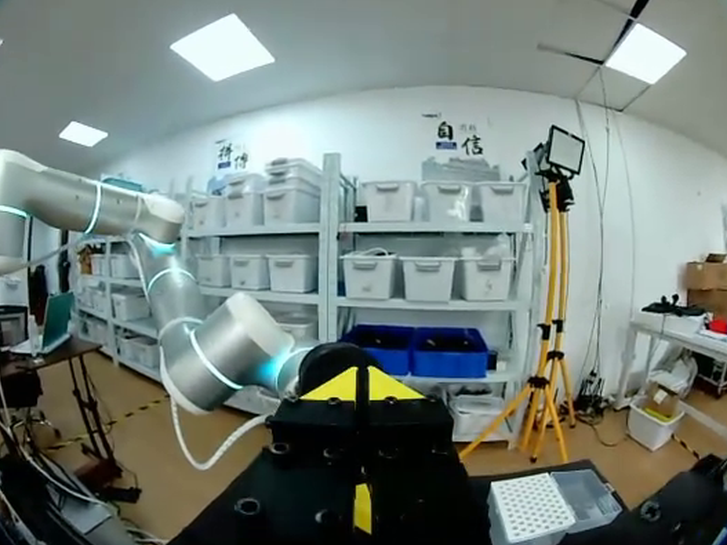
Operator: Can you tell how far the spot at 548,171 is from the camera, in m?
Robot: 1.165m
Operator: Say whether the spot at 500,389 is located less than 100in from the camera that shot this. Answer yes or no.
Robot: Yes
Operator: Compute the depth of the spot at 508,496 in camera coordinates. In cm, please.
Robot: 28.8cm
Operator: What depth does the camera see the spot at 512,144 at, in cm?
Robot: 188.9cm
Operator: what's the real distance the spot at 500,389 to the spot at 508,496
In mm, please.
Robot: 1801mm
